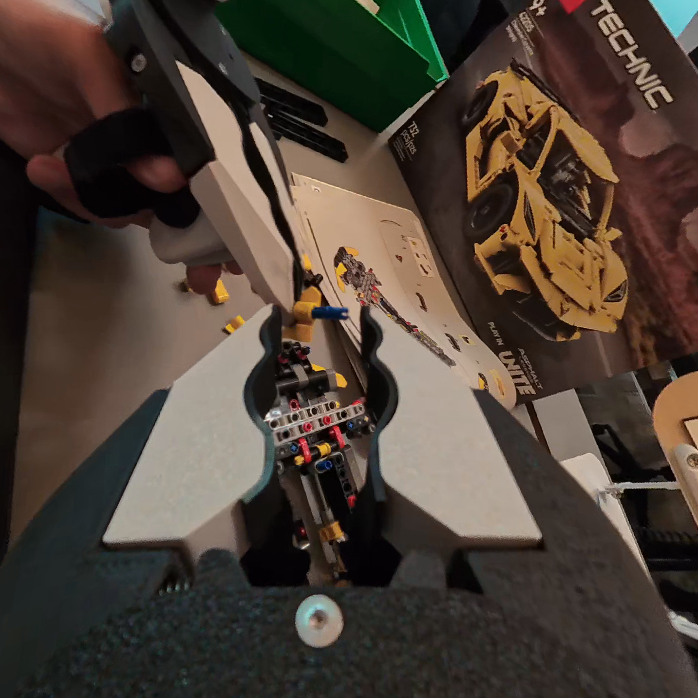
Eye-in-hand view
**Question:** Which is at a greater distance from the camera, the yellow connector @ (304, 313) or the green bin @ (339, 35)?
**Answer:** green bin

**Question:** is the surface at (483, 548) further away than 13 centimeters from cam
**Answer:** no

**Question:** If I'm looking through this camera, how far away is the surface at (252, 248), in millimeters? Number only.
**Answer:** 145

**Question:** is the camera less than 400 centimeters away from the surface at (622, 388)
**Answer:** yes

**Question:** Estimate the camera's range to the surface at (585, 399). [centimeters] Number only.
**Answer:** 265.0

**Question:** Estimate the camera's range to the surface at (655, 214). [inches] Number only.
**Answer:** 14.5

